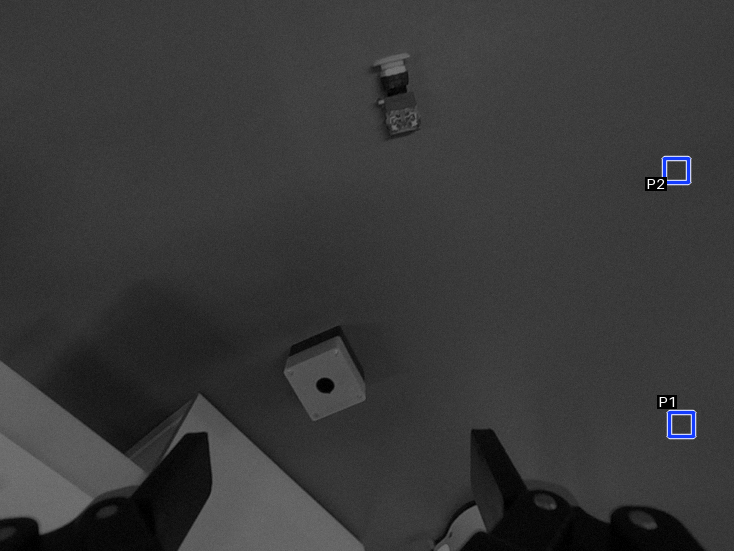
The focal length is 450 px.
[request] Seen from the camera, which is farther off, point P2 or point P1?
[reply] Point P1.
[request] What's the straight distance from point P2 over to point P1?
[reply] 364 millimetres.
